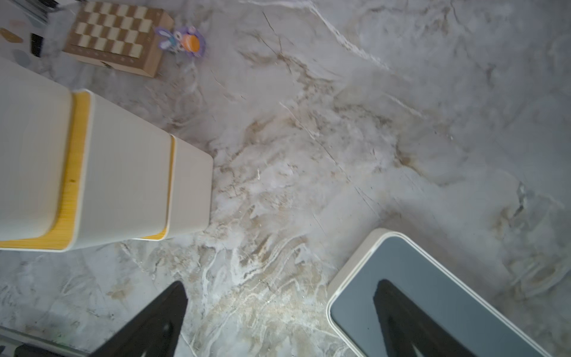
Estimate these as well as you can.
Input: What distance separates the surface at (295, 168) from the camera, in inches? Number only.
Output: 12.4
Input: From where this photo was taken, how far away is the surface at (113, 132), in inches? Number only.
Output: 7.3
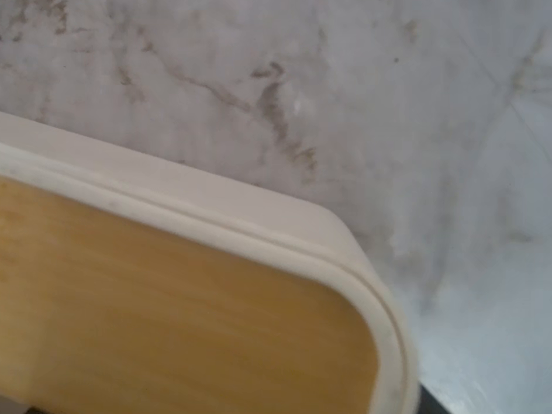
Input: What distance separates the surface at (226, 161) from the camera, in inches? Number only.
Output: 4.9
Input: From where this photo was taken, how far away is the surface at (11, 66), in inches? Number only.
Output: 4.9
